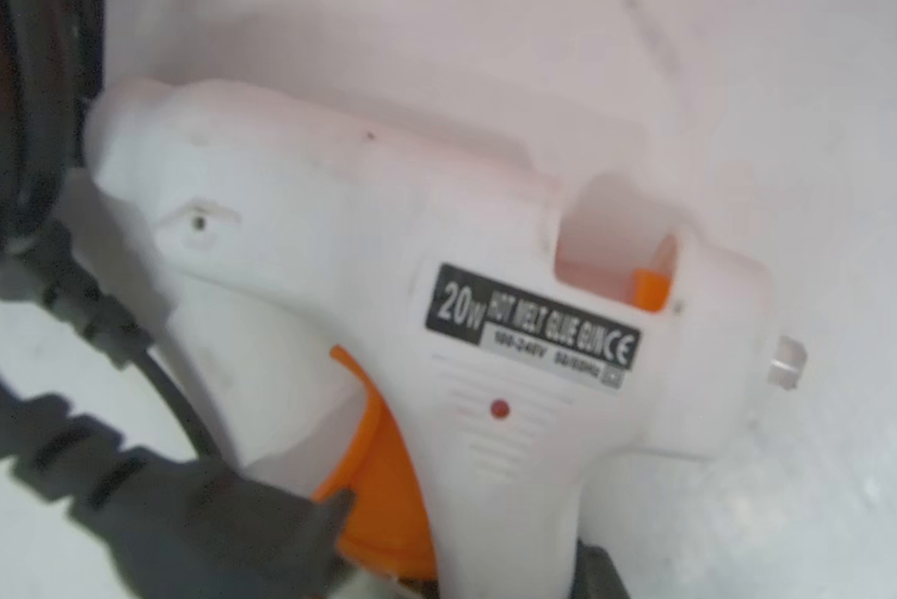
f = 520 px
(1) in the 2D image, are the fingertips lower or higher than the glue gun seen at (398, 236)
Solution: In the 2D image, the fingertips appear lower than the glue gun seen at (398, 236).
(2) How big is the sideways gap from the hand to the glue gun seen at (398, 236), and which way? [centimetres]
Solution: Approximately 1.1 cm left.
